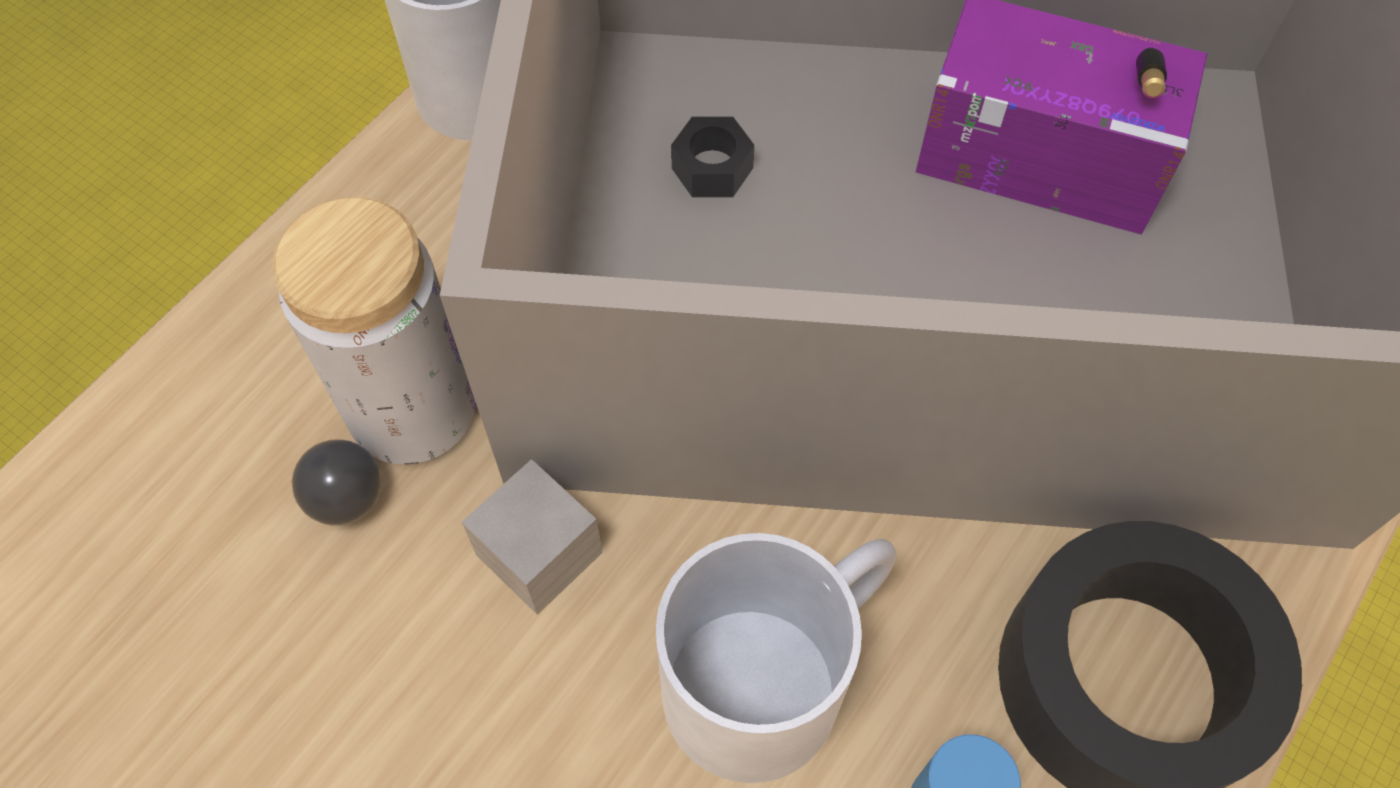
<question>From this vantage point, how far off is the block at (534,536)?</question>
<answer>Along the camera's viewing axis, the block at (534,536) is 21.8 inches out.</answer>
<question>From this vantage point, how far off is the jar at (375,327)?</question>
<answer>Along the camera's viewing axis, the jar at (375,327) is 20.1 inches out.</answer>
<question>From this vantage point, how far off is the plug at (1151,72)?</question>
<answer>Along the camera's viewing axis, the plug at (1151,72) is 23.9 inches out.</answer>
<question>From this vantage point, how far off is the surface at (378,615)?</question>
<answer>Along the camera's viewing axis, the surface at (378,615) is 22.9 inches out.</answer>
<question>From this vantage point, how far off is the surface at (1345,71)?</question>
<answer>Along the camera's viewing axis, the surface at (1345,71) is 24.1 inches out.</answer>
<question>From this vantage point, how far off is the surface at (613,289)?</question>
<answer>Along the camera's viewing axis, the surface at (613,289) is 18.2 inches out.</answer>
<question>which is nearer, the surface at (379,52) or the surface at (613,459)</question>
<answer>Looking at the surface at (379,52) and the surface at (613,459), the camera sits closer to the surface at (613,459).</answer>
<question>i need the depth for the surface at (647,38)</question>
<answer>Seen from the camera, the surface at (647,38) lies at a depth of 29.1 inches.</answer>
